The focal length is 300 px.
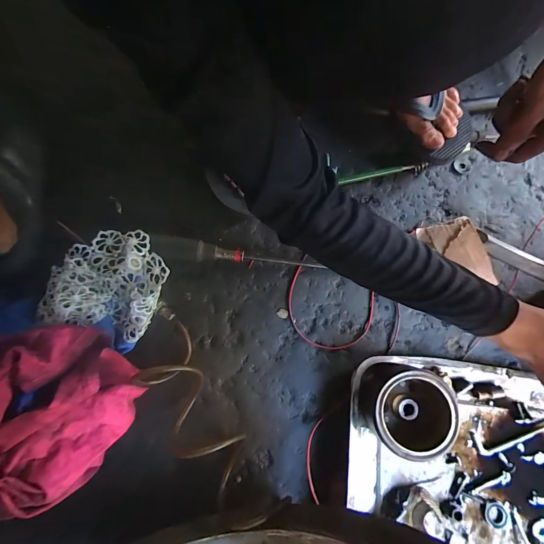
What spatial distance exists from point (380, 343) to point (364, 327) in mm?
32

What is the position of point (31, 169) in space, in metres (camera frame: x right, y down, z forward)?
(-0.357, -0.152, 0.451)

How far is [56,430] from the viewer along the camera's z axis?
35.5 centimetres

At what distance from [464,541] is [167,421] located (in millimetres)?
427

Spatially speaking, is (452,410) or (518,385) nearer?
(452,410)

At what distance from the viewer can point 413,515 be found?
0.396 meters

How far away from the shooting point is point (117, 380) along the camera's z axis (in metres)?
0.394

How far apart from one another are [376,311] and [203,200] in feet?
1.035

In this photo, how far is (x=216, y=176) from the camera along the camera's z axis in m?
0.471

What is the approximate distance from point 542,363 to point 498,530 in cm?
30.7

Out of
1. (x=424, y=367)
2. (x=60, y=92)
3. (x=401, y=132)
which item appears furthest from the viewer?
(x=60, y=92)

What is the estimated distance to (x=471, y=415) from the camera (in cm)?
43.4

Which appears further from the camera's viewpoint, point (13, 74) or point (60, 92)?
point (60, 92)

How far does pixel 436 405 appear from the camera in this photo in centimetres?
41.6

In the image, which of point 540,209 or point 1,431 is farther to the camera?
point 540,209

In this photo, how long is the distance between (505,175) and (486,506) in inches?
19.46

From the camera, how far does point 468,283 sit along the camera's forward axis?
10.55 inches

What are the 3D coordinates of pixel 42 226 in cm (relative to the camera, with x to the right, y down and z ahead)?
(-35.0, -6.9, 46.3)

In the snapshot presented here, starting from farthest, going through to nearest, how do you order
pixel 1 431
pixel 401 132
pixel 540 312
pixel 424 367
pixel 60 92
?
1. pixel 60 92
2. pixel 401 132
3. pixel 424 367
4. pixel 1 431
5. pixel 540 312

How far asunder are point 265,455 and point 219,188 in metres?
0.393

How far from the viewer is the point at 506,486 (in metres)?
0.413

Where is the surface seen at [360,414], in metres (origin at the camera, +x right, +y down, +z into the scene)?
(0.122, 0.195, 0.417)

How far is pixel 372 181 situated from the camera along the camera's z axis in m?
0.499
